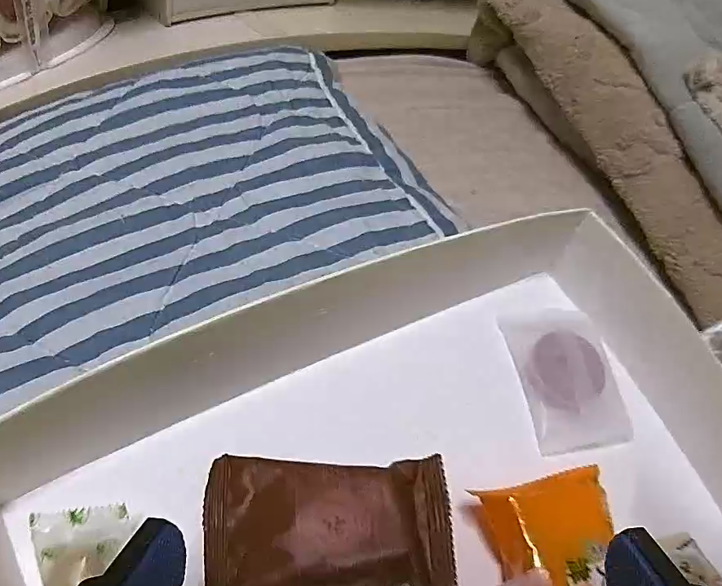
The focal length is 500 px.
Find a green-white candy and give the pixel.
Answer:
[75,537]

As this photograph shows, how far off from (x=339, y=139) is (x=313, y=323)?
0.388ft

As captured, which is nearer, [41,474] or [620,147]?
[41,474]

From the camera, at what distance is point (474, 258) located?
0.671 ft

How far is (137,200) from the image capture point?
205 mm

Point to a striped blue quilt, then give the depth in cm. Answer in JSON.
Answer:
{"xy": [108, 207], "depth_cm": 20.0}

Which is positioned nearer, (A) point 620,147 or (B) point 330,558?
(B) point 330,558

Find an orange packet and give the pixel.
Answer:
(564, 533)

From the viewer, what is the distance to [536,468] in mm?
171

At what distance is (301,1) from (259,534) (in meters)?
0.39

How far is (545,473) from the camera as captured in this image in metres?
0.17

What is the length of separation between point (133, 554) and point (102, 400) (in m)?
0.07

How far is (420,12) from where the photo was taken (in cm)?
39.7

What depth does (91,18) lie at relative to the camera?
12.41 inches

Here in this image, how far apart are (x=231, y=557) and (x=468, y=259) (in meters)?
0.14

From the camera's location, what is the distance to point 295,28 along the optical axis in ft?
1.08

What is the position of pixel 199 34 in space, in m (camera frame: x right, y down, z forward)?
(-0.107, -0.176, 0.302)

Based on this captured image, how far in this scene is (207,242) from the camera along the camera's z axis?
201mm

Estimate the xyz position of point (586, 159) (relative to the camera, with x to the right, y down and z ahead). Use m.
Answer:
(0.157, -0.101, 0.338)

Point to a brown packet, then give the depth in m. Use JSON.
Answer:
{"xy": [324, 525], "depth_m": 0.140}

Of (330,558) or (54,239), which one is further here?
(54,239)
